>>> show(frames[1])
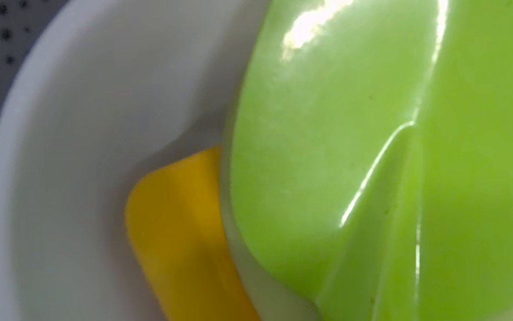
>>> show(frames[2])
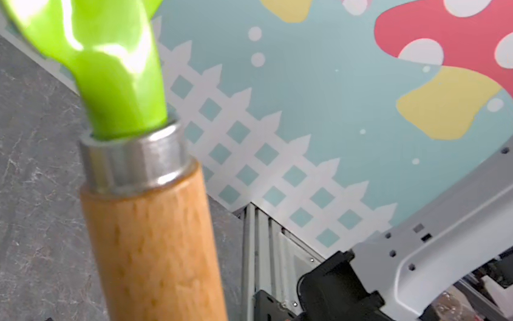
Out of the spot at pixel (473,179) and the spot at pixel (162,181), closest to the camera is the spot at pixel (162,181).
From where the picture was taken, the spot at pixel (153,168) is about 2.4 inches away.
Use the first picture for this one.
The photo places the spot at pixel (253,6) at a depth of 2.8 inches.
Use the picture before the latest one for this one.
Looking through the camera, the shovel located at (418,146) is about 2.6 inches away.
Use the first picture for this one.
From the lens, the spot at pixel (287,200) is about 2.8 inches away.
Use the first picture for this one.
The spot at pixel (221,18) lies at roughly 2.8 inches from the camera.
